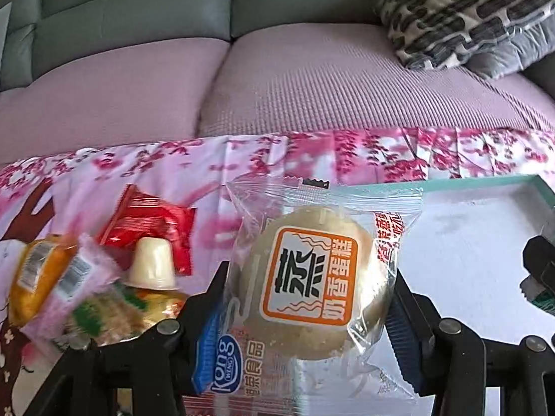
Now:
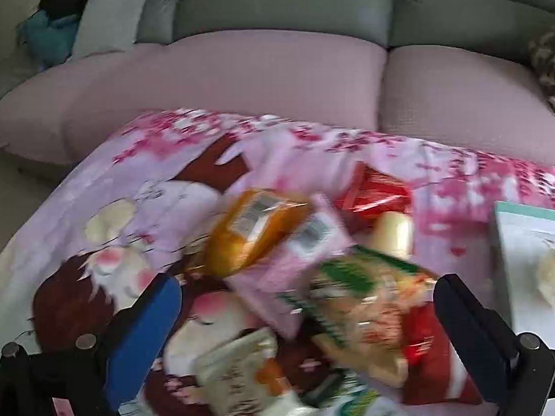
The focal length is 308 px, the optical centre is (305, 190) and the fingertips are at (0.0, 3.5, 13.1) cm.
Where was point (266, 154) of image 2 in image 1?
[69, 194]
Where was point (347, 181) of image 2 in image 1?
[116, 210]
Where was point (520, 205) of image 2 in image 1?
[332, 187]
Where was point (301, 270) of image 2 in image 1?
[63, 315]
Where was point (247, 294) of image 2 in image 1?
[38, 342]
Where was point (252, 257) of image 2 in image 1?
[35, 307]
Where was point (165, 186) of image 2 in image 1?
out of view
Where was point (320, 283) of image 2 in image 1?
[69, 328]
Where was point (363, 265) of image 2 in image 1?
[99, 305]
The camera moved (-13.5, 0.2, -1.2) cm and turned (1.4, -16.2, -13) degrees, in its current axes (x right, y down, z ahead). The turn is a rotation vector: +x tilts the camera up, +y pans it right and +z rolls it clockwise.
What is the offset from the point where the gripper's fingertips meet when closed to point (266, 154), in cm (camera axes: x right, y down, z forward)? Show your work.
Match in image 1: (69, 194)
Lens distortion: too large to triangulate
Depth by eye ~ 36.1 cm
Right of the camera = (x - centre x) * depth / focal length = (266 - 305) * 36.1 / 308 = -4.6 cm
Down from the camera = (y - centre y) * depth / focal length = (154 - 190) * 36.1 / 308 = -4.2 cm
From the fingertips = (right, down, depth) - fingertips = (-4.6, -4.2, 36.1) - (0.0, 3.5, 13.1) = (-4.6, -7.7, 23.0) cm
Would the fingertips close on that exact spot? no
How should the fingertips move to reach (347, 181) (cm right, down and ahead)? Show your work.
Match in image 1: (116, 210)
Lens distortion: too large to triangulate
Depth by eye ~ 32.8 cm
Right of the camera = (x - centre x) * depth / focal length = (347 - 305) * 32.8 / 308 = 4.5 cm
Down from the camera = (y - centre y) * depth / focal length = (181 - 190) * 32.8 / 308 = -1.0 cm
From the fingertips = (right, down, depth) - fingertips = (4.5, -1.0, 32.8) - (0.0, 3.5, 13.1) = (4.5, -4.5, 19.7) cm
Would the fingertips close on that exact spot? no
